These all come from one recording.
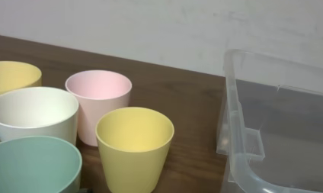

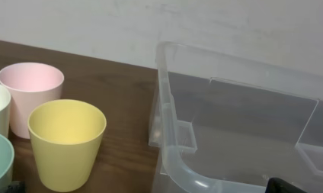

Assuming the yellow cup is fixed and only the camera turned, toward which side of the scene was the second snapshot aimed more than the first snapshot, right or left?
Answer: right
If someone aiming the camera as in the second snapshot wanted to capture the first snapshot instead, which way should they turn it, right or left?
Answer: left
